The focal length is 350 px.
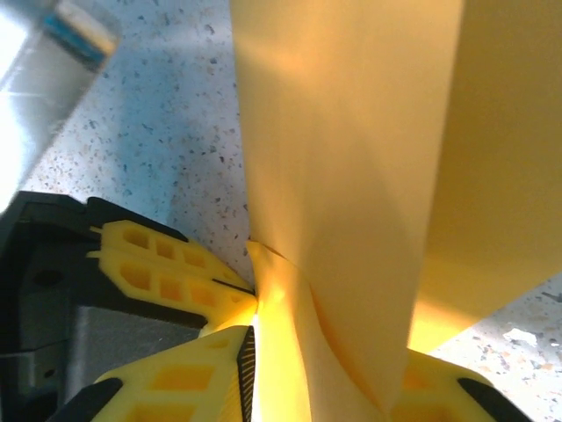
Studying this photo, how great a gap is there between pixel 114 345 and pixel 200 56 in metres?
0.101

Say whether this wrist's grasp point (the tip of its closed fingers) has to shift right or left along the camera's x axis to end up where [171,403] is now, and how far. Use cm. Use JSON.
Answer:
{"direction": "left", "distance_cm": 2.0}

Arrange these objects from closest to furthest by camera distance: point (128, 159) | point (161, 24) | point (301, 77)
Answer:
point (301, 77) < point (161, 24) < point (128, 159)

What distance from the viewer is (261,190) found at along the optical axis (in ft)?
0.412

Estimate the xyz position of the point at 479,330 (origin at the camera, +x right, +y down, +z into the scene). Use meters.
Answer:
(0.058, 0.034, 0.100)

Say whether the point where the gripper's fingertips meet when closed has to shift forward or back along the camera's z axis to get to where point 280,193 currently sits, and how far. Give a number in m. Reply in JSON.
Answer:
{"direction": "forward", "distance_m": 0.027}

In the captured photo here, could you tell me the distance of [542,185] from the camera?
3.32 inches

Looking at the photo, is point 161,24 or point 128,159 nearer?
point 161,24

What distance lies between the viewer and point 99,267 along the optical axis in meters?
0.095

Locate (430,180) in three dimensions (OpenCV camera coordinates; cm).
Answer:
(4.2, -1.0, 9.6)

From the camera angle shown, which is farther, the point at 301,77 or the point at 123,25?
the point at 123,25

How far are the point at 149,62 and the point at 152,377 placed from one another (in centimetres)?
12.3

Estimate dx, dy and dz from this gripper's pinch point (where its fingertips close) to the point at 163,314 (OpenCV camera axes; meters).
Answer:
(-0.035, -0.007, 0.003)

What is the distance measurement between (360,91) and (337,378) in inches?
3.00

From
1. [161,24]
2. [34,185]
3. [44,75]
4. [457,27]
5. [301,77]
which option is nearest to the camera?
[44,75]

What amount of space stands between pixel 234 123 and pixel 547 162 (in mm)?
95

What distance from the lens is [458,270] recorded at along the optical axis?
0.098m

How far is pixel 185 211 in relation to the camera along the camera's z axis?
149mm

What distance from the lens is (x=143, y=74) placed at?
5.65 inches

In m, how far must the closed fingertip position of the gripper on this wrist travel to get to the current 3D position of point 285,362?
0.041

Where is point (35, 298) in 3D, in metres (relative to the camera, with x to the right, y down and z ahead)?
(-0.059, 0.020, 0.081)

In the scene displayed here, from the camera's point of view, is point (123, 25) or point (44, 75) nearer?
point (44, 75)

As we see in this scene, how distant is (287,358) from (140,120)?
11.7 centimetres

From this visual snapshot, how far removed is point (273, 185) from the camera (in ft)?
0.398

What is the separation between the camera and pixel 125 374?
0.066m

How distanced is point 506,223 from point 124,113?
0.154m

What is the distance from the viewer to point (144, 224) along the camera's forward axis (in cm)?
12.8
